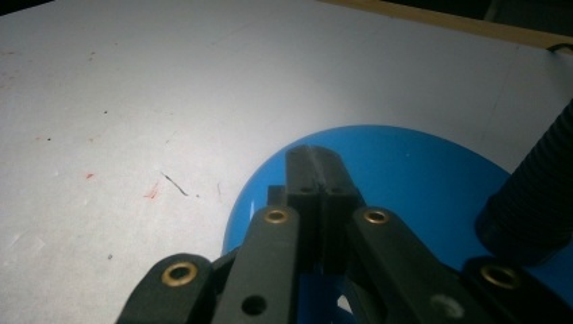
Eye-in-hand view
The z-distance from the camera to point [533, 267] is 10.0 centimetres.
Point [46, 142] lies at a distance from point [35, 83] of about 9.0 centimetres.
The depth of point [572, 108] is 7.4 centimetres.
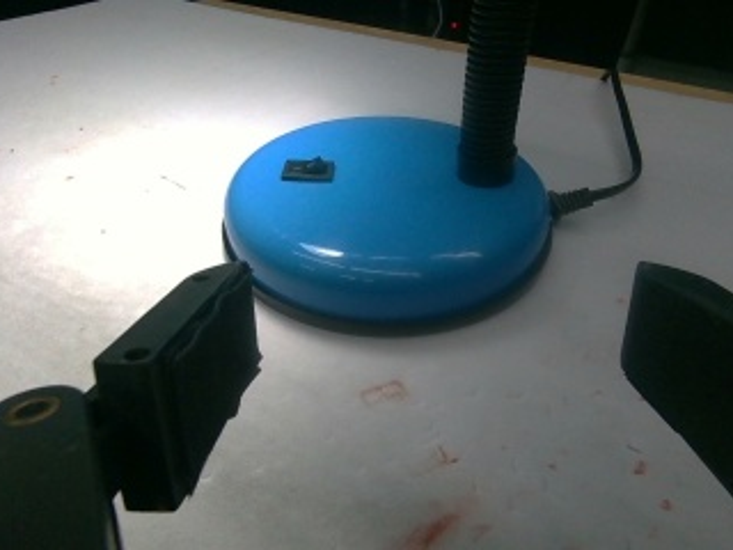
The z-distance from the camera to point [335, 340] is 17.3 centimetres.
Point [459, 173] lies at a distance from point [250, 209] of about 8.7 centimetres.
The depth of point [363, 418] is 14.9 centimetres.
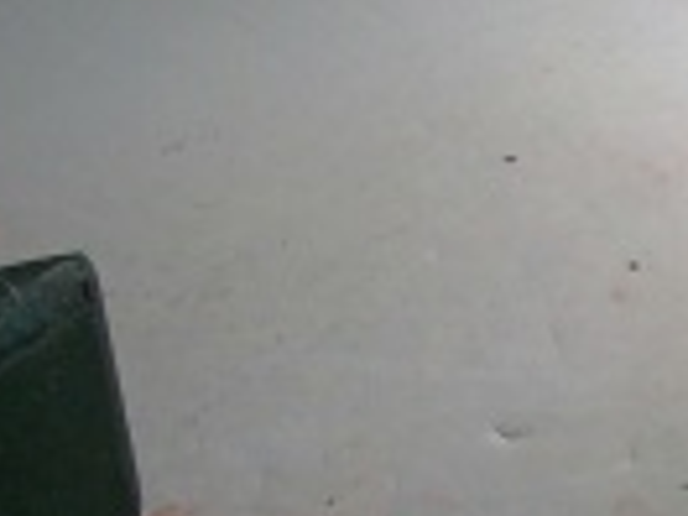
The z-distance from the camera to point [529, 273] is 19.8 centimetres.
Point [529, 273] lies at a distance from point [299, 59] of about 8.5 centimetres.
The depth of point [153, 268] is 20.5 centimetres.
